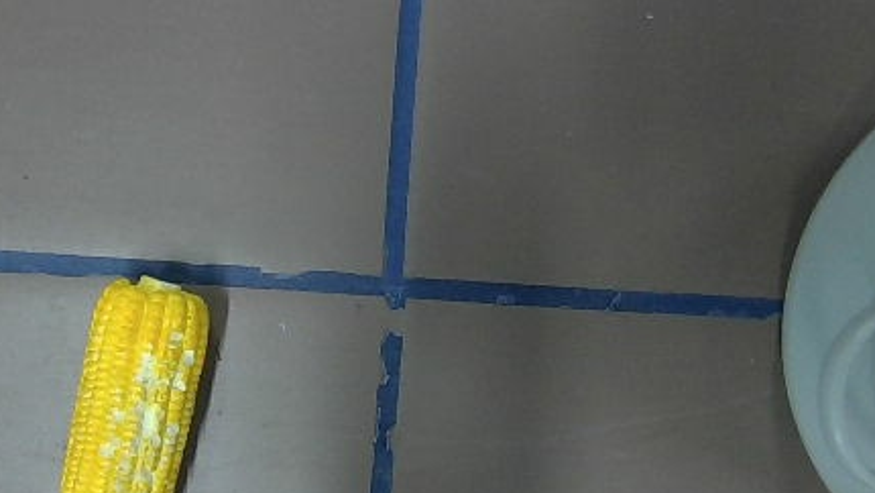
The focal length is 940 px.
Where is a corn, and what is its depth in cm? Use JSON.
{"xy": [137, 392], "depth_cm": 39.7}
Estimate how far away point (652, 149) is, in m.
0.434
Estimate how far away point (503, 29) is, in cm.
43.0
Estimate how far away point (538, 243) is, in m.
0.438
